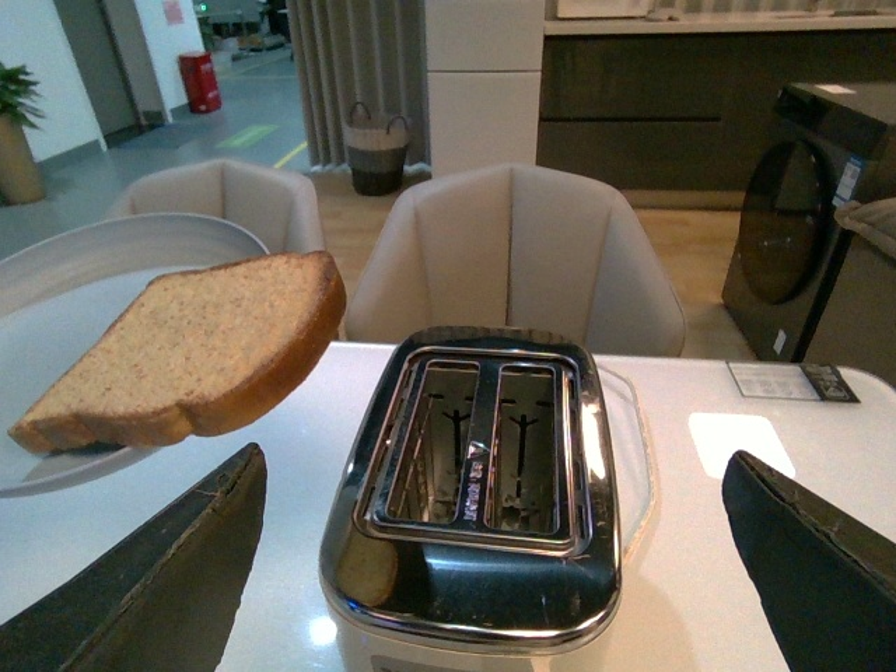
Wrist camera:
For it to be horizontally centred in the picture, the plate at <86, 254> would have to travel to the right.
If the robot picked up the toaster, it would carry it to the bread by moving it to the left in the frame.
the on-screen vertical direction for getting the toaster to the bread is up
